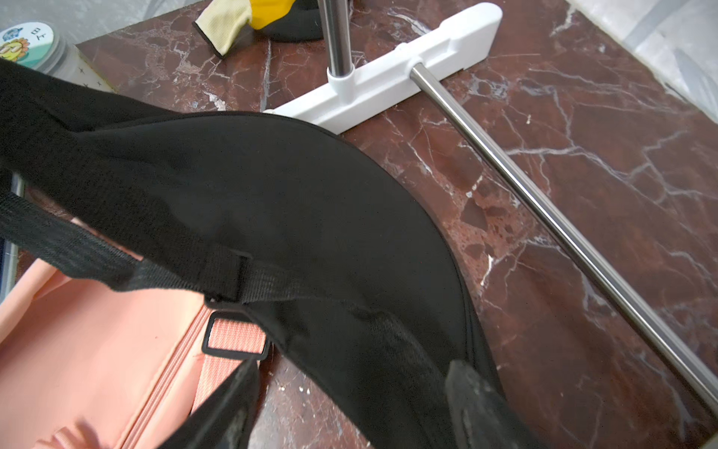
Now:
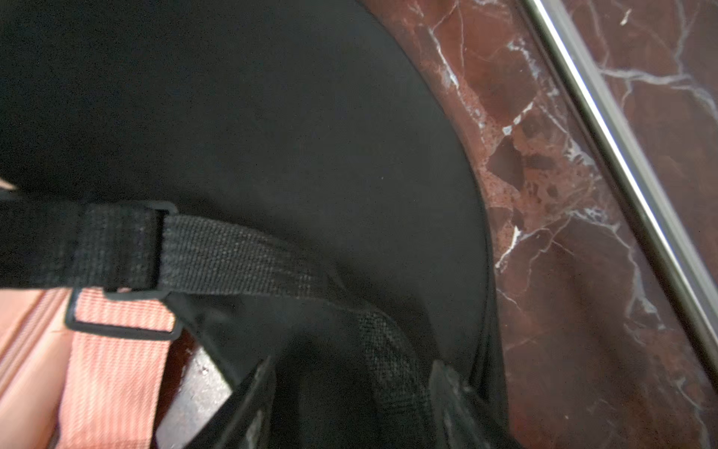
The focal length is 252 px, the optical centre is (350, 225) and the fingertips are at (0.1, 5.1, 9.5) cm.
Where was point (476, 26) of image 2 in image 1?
[436, 137]
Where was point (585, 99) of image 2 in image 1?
[505, 171]
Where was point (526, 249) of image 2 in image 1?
[500, 269]
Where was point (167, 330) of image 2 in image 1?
[259, 352]
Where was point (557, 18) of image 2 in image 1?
[476, 130]
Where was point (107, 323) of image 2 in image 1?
[224, 348]
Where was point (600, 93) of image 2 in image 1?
[511, 166]
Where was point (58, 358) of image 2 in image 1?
[193, 376]
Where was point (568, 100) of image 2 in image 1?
[497, 172]
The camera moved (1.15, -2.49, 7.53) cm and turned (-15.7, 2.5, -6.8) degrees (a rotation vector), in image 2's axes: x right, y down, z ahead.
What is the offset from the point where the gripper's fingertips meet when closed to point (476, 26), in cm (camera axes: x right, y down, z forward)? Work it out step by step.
In image 1: (436, 137)
Lens distortion: small, but non-square pixels can throw off triangulation
Depth ≈ 16.9 cm
Right of the camera ≈ 8.5 cm
Down from the camera ≈ -12.5 cm
Offset = (right, down, depth) − fingertips = (8.5, -12.5, 16.9) − (0.1, 5.1, 9.5) = (8.4, -17.6, 7.4) cm
Would closing now pinch that exact spot? no
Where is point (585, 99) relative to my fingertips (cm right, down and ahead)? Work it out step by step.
In image 1: (505, 171)
Lens distortion: small
Without the rotation = (505, 171) rotated by (15.7, -2.5, 6.8) degrees = (513, 115)
Shift in x = 513 − 585 = -72 px
Pixels from centre = 513 − 350 = 163 px
Depth = (focal length × move right − pixels from centre × move ahead) ÷ shift = (252 × 1.15 − 163 × 7.53) ÷ (-72) = (289.8 − 1227.39) ÷ (-72) = -937.59 ÷ (-72) = 13.0 cm
Right of the camera ≈ 12.2 cm
Down from the camera ≈ -6.1 cm
Offset = (right, down, depth) − fingertips = (12.2, -6.1, 13.0) − (0.1, 5.1, 9.5) = (12.1, -11.2, 3.5) cm
Would closing now pinch that exact spot? no
